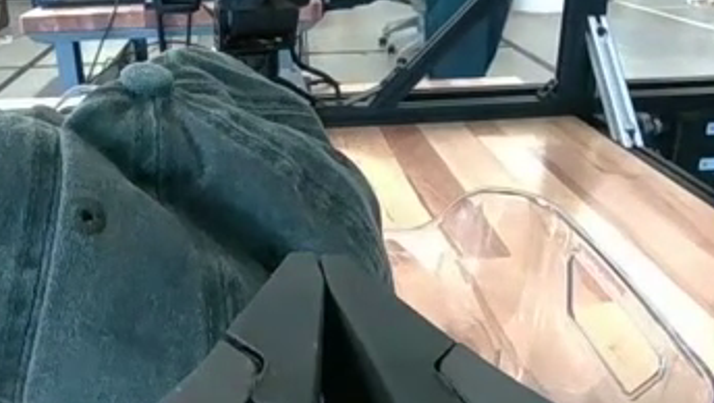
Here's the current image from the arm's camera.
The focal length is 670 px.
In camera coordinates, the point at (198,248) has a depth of 19 centimeters.
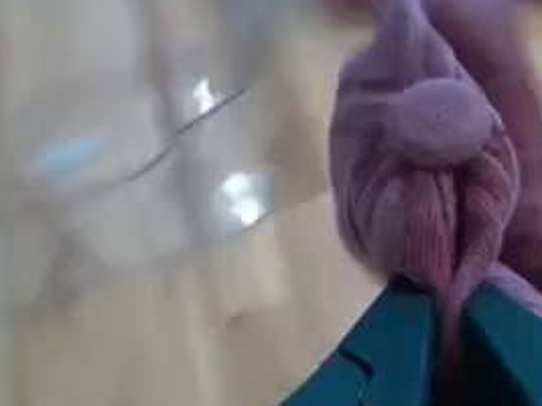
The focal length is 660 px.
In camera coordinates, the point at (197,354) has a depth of 33 centimeters.
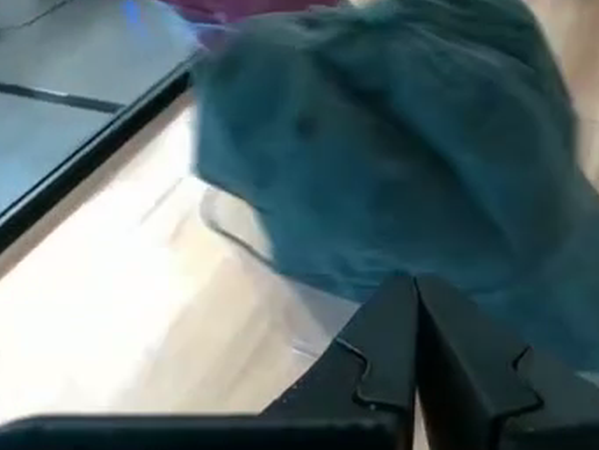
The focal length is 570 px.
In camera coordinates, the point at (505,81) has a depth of 25 centimeters.
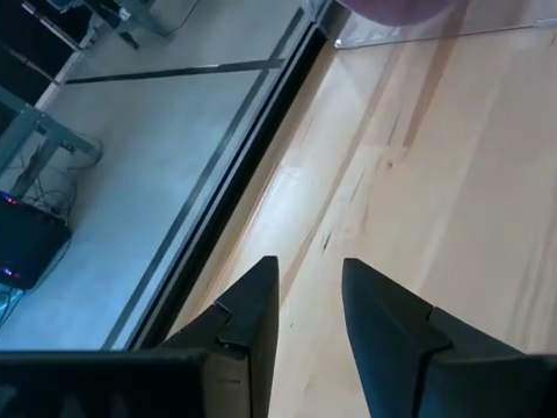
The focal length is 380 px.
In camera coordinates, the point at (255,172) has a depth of 38 centimeters.
